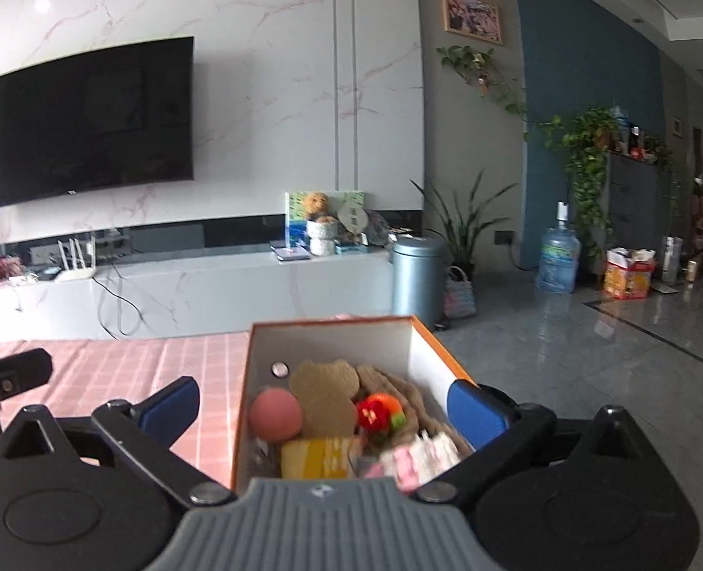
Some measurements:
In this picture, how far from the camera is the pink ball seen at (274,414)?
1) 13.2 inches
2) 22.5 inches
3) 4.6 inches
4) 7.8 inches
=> 1
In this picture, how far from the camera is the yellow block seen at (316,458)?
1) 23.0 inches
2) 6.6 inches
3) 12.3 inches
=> 3
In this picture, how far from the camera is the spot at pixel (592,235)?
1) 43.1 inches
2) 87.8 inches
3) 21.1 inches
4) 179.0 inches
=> 2
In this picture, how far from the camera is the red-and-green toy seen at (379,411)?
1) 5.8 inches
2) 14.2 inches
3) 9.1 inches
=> 2
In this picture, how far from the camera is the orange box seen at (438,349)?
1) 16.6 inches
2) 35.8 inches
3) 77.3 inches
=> 1
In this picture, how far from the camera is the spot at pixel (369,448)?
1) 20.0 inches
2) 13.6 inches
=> 2
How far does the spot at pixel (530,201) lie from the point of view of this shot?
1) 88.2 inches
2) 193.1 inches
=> 1
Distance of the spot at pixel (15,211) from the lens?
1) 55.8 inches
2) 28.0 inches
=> 1
